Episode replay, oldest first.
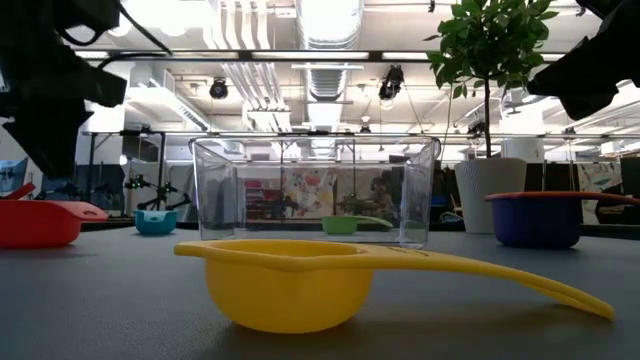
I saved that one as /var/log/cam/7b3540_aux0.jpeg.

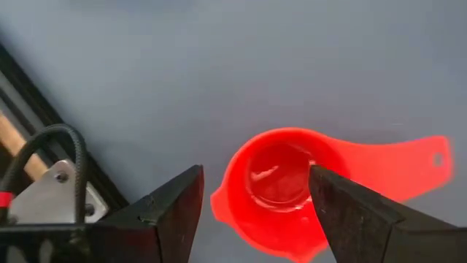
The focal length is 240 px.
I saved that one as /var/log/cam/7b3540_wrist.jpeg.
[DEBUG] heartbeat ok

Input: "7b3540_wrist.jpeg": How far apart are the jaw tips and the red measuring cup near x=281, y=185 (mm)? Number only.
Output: 80
